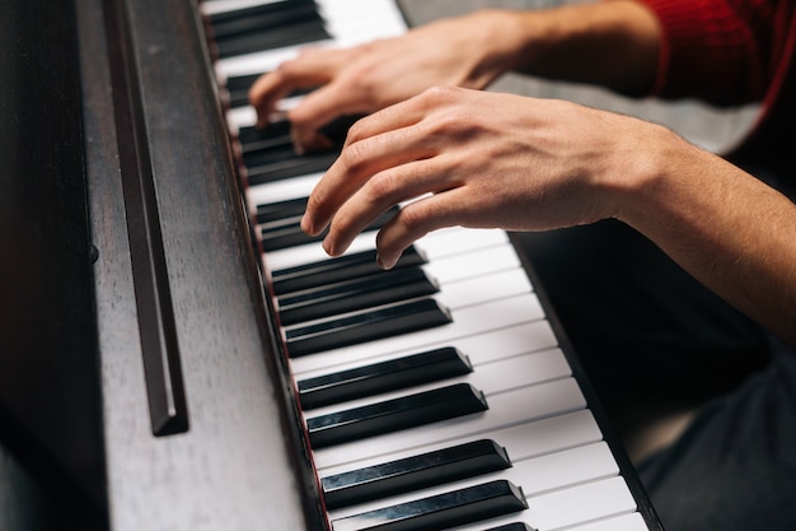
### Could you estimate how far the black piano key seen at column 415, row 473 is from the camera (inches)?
Looks like 23.3 in.

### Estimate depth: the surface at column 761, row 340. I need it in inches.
32.0 in or so.

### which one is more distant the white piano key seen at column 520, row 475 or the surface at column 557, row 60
The surface at column 557, row 60 sits farther back.

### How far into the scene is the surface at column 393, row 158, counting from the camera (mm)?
I'd say 603 mm.

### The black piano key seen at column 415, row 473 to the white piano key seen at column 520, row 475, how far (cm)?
Approximately 5.2 cm.

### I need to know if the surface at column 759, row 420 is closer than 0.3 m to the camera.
no

